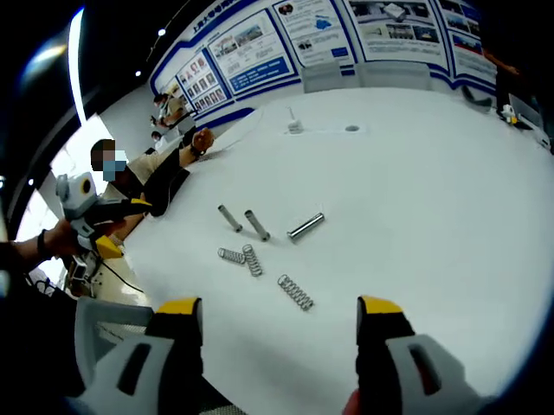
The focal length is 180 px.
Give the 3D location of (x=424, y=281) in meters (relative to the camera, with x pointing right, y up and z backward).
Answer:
(0.161, -0.075, -0.146)

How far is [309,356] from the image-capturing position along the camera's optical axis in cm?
14.5

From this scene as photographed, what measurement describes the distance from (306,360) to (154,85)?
5191mm

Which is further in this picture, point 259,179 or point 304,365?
point 259,179

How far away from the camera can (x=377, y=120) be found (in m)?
0.414

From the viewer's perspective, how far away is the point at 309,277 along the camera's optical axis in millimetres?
210

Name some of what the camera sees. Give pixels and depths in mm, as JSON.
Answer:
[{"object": "lone spring", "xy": [295, 291], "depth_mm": 194}]

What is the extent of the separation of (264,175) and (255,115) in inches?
26.46

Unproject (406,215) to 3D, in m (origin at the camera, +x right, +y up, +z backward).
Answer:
(0.174, -0.002, -0.209)

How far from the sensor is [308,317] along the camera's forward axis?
0.176 m

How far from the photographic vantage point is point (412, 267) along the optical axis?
0.164m

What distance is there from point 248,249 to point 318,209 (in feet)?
0.401

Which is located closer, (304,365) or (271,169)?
(304,365)

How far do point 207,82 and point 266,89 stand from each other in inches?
47.19

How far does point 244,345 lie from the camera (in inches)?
6.86

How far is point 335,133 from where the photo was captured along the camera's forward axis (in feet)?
1.408

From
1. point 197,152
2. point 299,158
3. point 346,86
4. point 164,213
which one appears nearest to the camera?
point 299,158

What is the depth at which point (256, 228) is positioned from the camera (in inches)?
10.14
